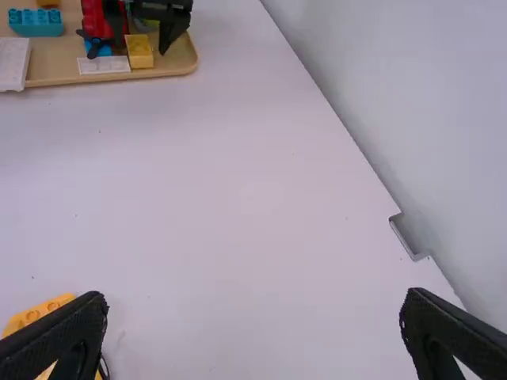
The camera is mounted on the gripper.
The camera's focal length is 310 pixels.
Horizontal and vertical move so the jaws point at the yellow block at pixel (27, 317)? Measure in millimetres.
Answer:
left 192mm / down 133mm
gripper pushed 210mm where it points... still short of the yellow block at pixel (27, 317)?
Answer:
no
